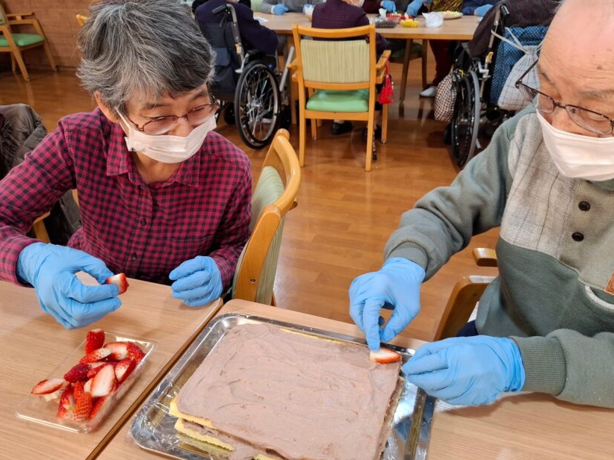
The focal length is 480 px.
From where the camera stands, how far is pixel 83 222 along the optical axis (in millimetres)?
1278

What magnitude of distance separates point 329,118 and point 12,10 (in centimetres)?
485

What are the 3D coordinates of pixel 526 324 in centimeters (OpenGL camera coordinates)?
(48, -21, -106)

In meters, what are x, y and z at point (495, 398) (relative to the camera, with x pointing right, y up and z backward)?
(0.29, -0.26, -0.75)

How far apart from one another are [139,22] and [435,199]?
720mm

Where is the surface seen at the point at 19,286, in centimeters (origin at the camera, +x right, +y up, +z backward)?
(-61, -12, -101)

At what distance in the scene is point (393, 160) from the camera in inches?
135

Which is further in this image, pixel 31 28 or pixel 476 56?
pixel 31 28

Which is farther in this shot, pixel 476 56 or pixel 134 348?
pixel 476 56

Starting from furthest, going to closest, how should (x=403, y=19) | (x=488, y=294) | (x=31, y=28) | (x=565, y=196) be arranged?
(x=31, y=28), (x=403, y=19), (x=488, y=294), (x=565, y=196)

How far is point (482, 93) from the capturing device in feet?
10.3

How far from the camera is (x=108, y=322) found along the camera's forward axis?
3.04ft

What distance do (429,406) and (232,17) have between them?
10.4ft

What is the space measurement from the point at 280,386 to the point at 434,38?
304 cm

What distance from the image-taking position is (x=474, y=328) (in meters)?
1.23

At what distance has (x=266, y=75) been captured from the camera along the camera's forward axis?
12.3ft

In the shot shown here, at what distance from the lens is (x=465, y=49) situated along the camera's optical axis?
3.24 meters

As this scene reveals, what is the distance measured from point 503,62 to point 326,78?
1.06 meters

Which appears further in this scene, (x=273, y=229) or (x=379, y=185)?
(x=379, y=185)

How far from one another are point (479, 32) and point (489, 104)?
1.52 feet

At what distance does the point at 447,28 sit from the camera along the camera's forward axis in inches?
137

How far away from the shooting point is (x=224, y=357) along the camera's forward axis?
2.62ft

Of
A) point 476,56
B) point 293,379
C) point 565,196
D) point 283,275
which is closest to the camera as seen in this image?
point 293,379
